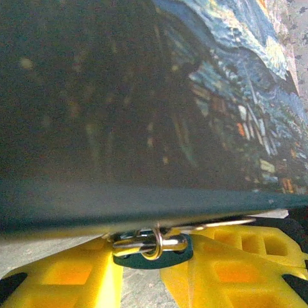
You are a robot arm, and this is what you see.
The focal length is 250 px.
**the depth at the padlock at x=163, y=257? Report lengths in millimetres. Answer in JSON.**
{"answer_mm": 79}

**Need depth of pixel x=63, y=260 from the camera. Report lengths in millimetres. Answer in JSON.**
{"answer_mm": 70}

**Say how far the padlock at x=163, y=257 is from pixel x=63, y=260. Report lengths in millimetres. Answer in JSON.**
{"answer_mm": 30}

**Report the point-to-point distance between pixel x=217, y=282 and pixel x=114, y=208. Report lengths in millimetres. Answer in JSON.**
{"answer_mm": 40}

